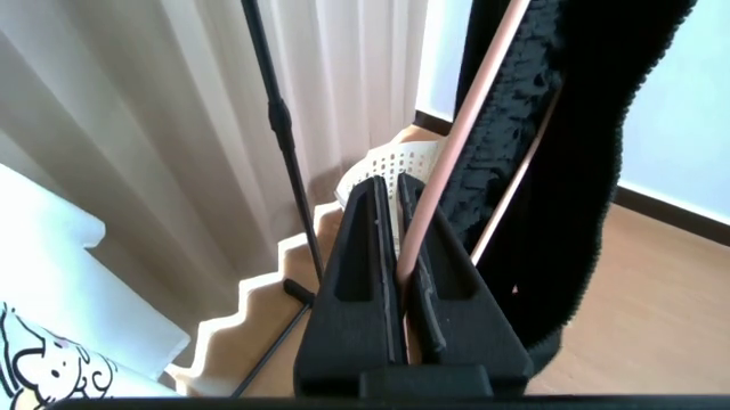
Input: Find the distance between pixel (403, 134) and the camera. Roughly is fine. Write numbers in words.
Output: Seventy inches
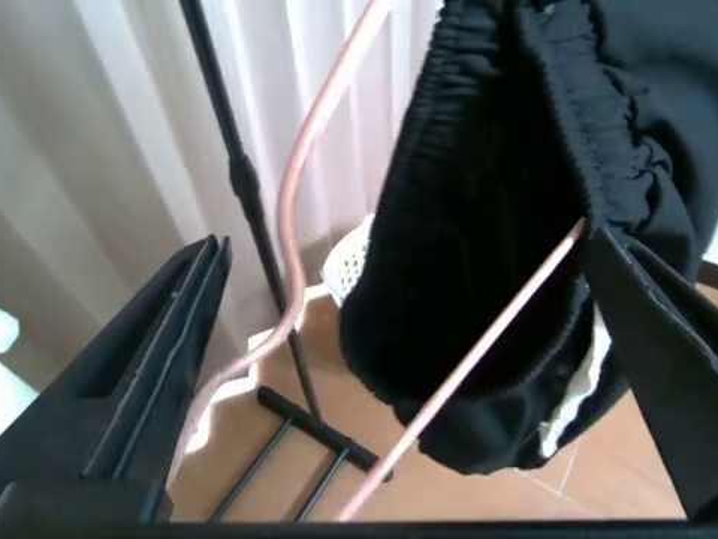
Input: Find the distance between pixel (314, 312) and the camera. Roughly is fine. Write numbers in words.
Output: Fifty-seven inches
